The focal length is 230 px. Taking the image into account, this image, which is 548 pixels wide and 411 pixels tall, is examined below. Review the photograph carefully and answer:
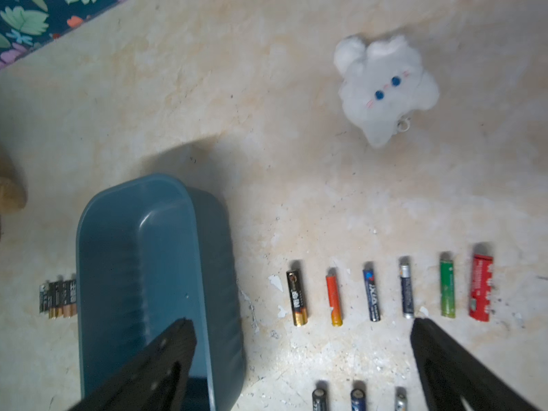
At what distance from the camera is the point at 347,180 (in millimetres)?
226

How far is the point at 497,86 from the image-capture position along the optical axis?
0.181 m

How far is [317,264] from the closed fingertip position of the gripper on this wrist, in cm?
14.2

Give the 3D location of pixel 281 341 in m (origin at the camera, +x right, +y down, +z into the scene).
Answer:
(0.009, 0.133, 0.243)

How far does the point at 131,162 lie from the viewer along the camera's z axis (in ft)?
1.144

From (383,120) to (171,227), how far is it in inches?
10.59

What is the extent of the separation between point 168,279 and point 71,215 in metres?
0.222

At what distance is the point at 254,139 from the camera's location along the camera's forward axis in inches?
10.67

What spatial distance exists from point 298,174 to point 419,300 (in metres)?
0.159

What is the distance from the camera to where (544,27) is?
6.71 inches

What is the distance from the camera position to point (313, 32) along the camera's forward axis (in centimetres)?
25.2

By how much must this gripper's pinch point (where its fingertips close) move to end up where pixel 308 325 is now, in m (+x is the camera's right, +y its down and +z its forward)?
(0.023, 0.064, 0.138)

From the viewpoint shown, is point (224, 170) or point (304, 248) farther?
point (224, 170)

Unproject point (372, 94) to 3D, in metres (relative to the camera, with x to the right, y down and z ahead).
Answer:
(0.082, -0.087, 0.185)

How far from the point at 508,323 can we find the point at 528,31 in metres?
0.228

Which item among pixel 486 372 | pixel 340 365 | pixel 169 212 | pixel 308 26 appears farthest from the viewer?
pixel 169 212

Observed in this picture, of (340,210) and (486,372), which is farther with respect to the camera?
(340,210)

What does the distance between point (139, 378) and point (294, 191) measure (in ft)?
0.648

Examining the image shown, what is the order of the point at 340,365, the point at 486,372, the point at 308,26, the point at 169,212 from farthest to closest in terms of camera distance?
the point at 169,212
the point at 308,26
the point at 340,365
the point at 486,372

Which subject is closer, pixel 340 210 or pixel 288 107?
pixel 340 210

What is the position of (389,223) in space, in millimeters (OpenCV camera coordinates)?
(109, 16, 208)

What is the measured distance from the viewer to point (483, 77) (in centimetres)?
18.6

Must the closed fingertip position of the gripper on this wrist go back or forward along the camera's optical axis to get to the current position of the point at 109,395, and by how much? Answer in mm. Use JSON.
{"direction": "back", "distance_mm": 32}

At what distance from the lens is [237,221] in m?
0.273

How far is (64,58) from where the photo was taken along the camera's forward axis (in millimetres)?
435

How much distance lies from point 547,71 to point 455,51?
0.070 m

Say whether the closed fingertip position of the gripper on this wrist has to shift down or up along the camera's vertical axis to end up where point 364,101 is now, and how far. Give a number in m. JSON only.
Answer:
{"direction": "up", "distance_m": 0.132}
